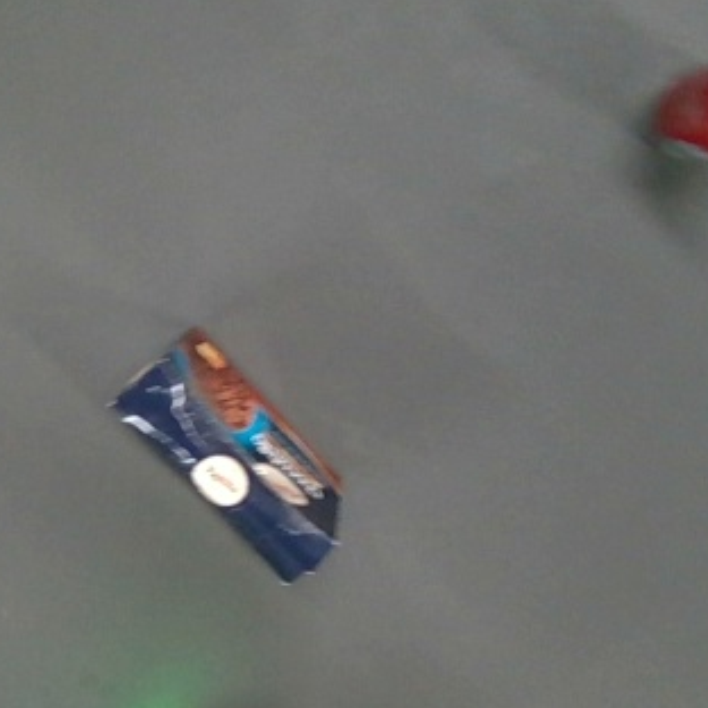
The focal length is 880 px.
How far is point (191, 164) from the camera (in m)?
0.539
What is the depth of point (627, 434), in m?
0.553
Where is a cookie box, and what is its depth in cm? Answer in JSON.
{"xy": [230, 452], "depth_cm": 46.3}
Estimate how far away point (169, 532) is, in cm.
61.8
